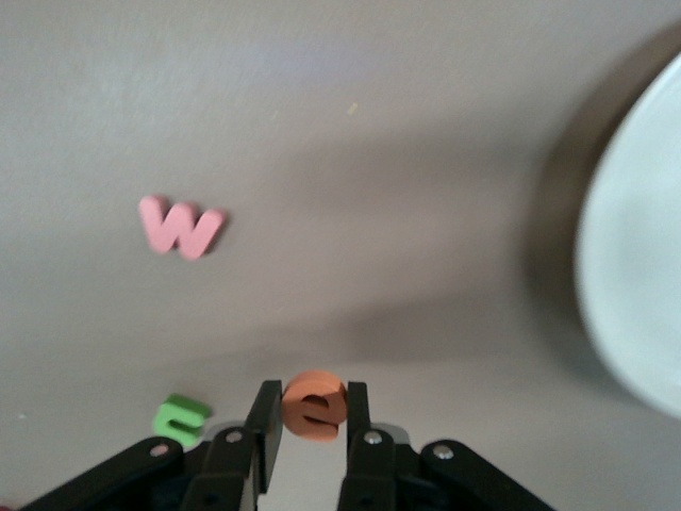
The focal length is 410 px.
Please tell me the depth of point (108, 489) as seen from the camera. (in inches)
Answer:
3.8 in
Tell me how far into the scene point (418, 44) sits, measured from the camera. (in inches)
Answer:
6.6 in
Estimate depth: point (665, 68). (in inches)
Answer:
6.7 in
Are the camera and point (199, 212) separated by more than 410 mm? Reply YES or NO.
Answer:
NO
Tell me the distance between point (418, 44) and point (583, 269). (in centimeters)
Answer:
11.6 cm
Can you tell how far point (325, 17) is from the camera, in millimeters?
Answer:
165 mm
